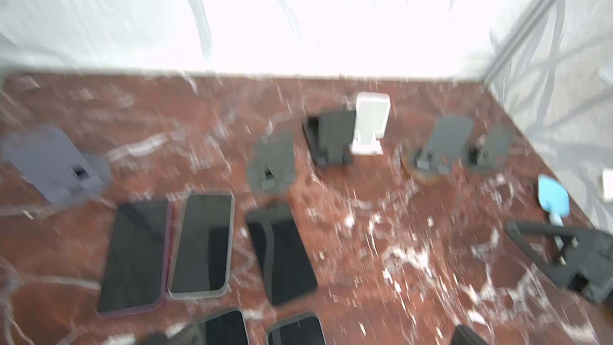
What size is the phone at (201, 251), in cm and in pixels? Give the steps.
Physical span ≈ 14.3 cm
Edges: (197, 297), (207, 193)
Span in the image = √((207 − 197)² + (297 − 193)²) = 104 px
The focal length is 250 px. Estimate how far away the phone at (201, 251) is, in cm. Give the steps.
Depth = focal length × physical span / span in the image = 250 × 14.3 / 104 = 34.4 cm
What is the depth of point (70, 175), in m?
0.33
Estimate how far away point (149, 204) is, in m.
0.37
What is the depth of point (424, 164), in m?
0.48
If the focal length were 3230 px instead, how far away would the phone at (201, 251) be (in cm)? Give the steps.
Depth = focal length × physical span / span in the image = 3230 × 14.3 / 104 = 444.1 cm
